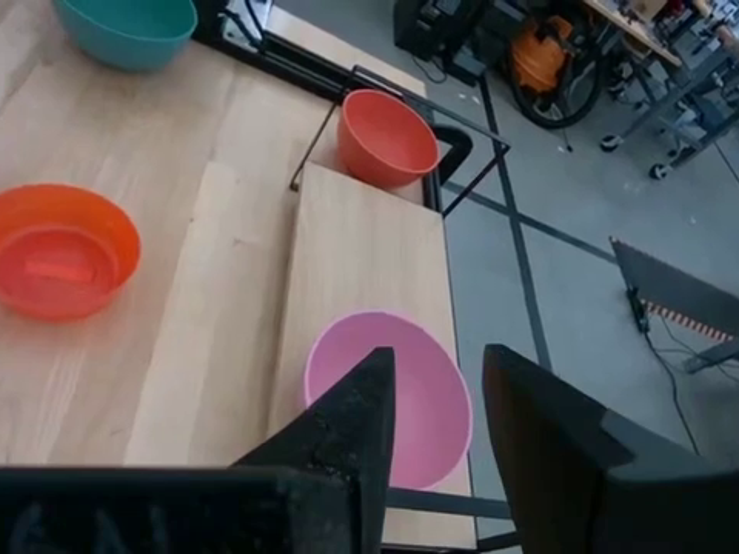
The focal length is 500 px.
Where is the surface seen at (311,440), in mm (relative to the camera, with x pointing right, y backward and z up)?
(-7, -64, -21)

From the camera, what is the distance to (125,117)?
557mm

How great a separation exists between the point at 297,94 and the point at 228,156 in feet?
0.617

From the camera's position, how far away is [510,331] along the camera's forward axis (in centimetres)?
198.0

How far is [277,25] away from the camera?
782 mm

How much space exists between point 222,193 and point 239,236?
59 mm

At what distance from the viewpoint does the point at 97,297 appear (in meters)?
0.436

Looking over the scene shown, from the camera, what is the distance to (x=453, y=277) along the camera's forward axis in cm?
199.0

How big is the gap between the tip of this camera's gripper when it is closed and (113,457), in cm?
36.2

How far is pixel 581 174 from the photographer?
10.155 ft

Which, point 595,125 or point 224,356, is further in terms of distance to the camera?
point 595,125

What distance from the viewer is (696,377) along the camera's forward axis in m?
2.447

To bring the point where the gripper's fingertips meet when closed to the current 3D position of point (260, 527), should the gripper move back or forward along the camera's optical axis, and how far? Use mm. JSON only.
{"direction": "back", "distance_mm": 73}

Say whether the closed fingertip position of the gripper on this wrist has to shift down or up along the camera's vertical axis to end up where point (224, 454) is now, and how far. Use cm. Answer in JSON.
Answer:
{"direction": "down", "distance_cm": 12.9}

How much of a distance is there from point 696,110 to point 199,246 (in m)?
4.225

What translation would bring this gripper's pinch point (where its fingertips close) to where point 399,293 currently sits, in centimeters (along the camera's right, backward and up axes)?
(1.9, -44.7, 0.1)

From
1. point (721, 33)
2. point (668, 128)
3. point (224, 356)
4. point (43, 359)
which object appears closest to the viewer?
point (43, 359)

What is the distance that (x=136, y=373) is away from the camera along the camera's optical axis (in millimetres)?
420

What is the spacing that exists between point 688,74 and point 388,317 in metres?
3.668

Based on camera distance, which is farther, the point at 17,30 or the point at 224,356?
the point at 17,30

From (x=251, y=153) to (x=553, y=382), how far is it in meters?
0.590

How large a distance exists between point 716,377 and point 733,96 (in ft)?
7.690

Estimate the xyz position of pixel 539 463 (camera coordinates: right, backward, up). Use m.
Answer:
(0.026, -0.074, -0.028)

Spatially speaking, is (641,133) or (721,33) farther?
(641,133)

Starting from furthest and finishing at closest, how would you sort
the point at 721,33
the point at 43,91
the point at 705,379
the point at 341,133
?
the point at 721,33, the point at 705,379, the point at 341,133, the point at 43,91

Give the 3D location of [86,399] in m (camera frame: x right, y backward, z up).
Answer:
(-0.220, -0.392, -0.095)

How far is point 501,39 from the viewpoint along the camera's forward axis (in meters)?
2.867
